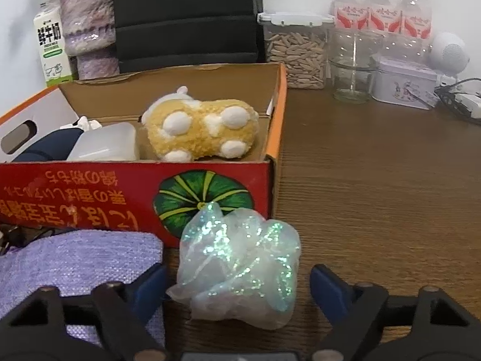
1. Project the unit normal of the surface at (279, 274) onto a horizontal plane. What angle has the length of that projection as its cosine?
60 degrees
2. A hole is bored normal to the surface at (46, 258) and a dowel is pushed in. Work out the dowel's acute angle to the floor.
74 degrees
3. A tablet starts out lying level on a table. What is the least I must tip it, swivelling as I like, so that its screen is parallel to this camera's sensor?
56 degrees
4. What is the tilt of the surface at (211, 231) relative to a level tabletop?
23 degrees
